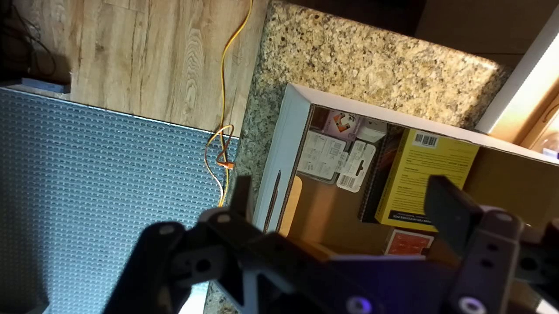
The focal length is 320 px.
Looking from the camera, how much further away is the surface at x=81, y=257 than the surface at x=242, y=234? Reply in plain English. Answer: About 155.9 centimeters further away.
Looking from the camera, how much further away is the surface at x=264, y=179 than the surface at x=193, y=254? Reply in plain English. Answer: About 48.8 centimeters further away.
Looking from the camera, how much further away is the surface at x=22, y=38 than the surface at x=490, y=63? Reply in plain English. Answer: About 76.7 centimeters further away.
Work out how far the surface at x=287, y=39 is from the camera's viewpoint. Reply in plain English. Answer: I'd estimate 56.4 centimeters.
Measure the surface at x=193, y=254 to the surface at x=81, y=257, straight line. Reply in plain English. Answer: About 191.8 centimeters, straight-line.
